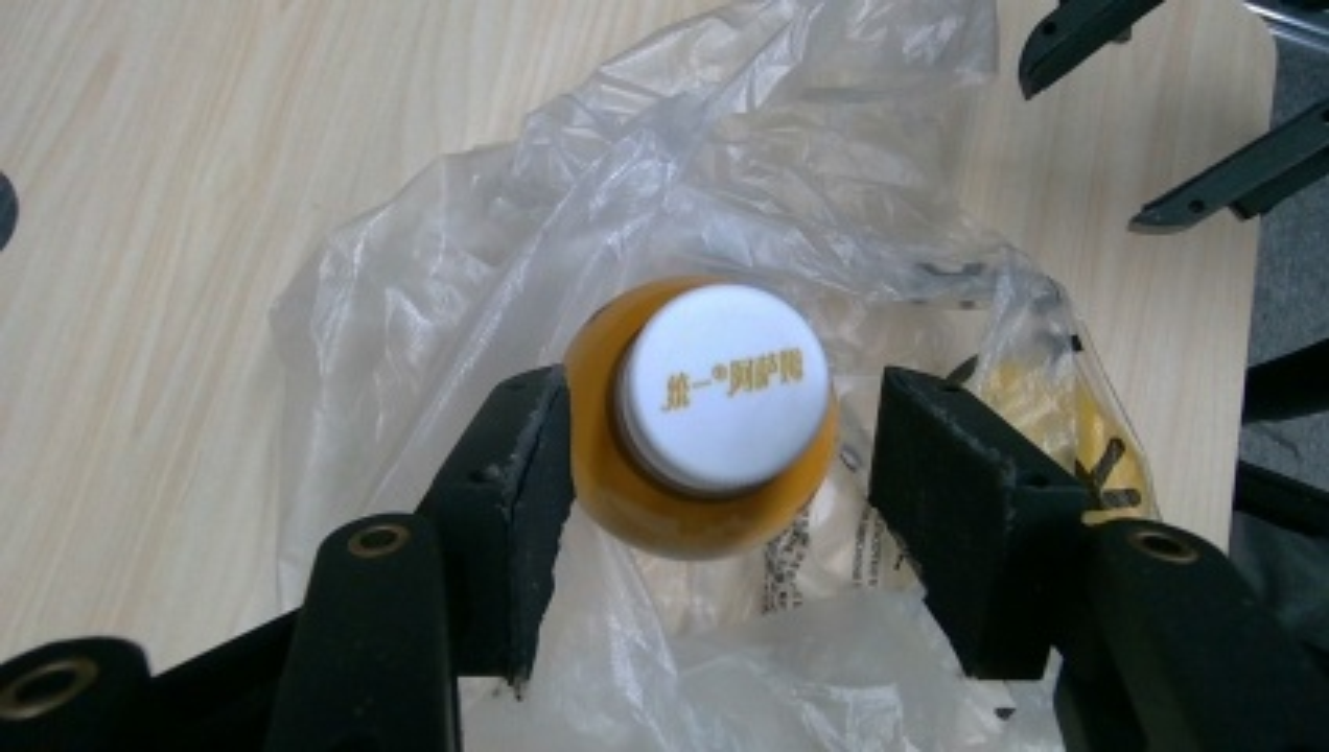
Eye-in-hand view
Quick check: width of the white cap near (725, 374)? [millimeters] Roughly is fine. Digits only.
27
